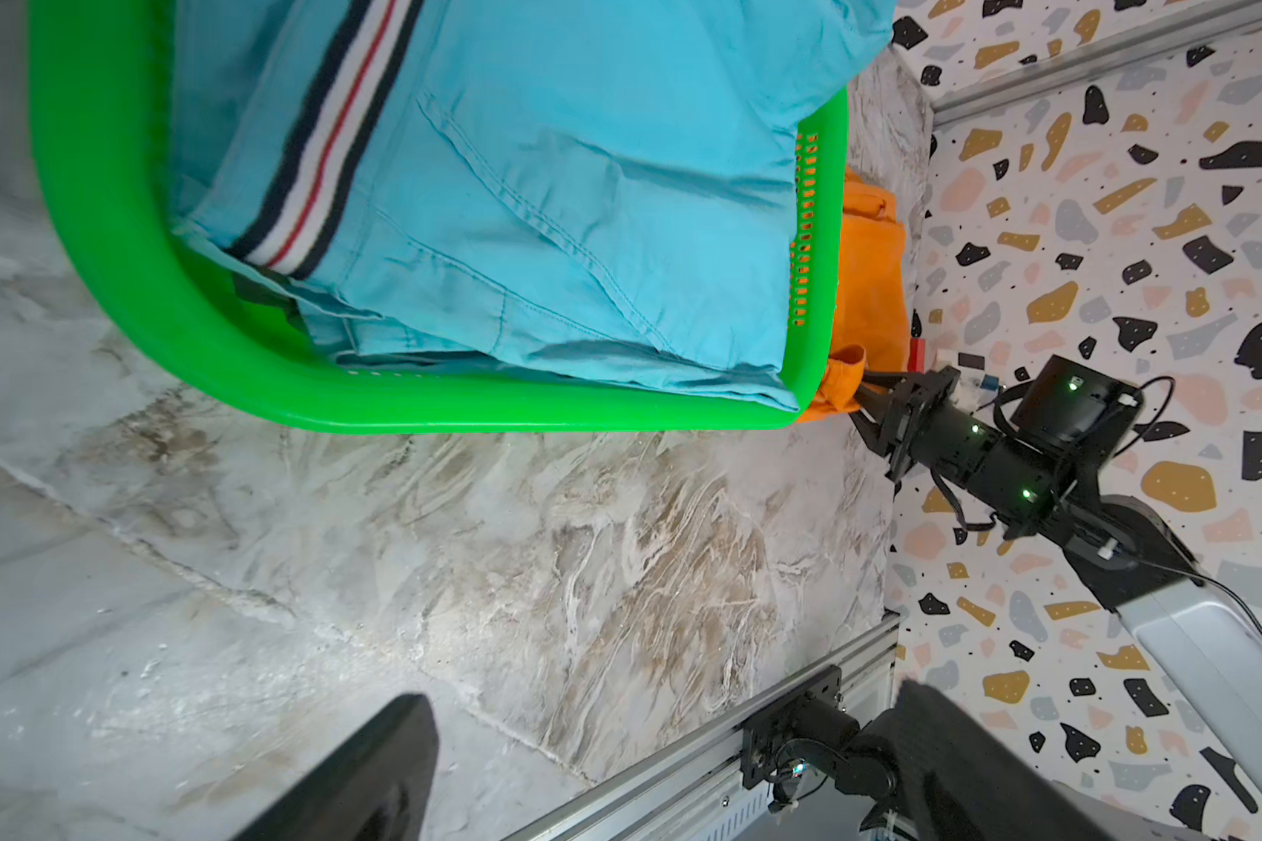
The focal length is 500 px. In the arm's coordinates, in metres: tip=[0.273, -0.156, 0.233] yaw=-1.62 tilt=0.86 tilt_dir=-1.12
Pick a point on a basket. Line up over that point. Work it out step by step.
Basket: at (225, 344)
Going straight down, the gripper lands at: (353, 498)
Gap right in the image ≈ -0.050 m
Gap up in the image ≈ 0.067 m
Image right, in the arm's axes = (cos(yaw), sin(yaw)) = (cos(-1.62), sin(-1.62)) = (-0.049, -0.999)
Image up, in the arm's axes = (-sin(yaw), cos(yaw)) = (0.999, -0.049)
Move = gap right · image right + gap up · image up = -0.050 · (-0.049, -0.999) + 0.067 · (0.999, -0.049) = (0.069, 0.047) m
New position = tip + move = (0.273, -0.156) + (0.069, 0.047) = (0.342, -0.109) m
Distance to move = √(0.069² + 0.047²) = 0.083 m
Already lined up (within 0.02 m)? 0.083 ≥ 0.02, so no
